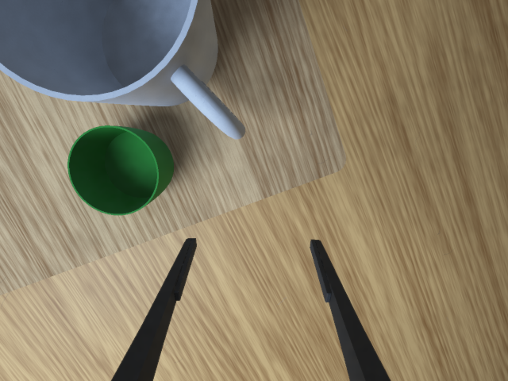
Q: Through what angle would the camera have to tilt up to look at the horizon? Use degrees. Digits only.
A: 78
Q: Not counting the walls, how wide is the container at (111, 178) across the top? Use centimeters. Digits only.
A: 5.7
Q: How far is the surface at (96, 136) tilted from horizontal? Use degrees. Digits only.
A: 88
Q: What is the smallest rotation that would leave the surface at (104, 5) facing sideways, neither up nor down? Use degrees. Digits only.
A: 6
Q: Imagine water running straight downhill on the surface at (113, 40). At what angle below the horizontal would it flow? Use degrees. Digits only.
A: 0
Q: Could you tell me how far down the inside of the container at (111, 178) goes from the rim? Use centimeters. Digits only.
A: 3.8
